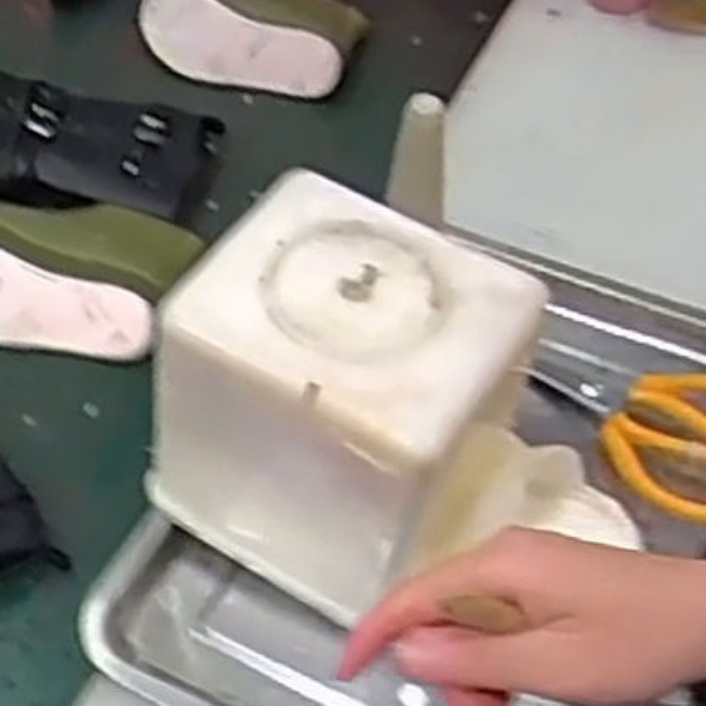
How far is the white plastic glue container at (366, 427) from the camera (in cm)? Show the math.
Endpoints: (418, 222), (249, 571)
Actual size ≈ 20.0 cm
Size in the image = sqrt((418 - 249)^2 + (571 - 222)^2) = 388 px
Focal length ≈ 1250 px
Distance from the camera = focal length * actual size / size in the image = 1250 * 20.0 / 388 = 64.4 cm
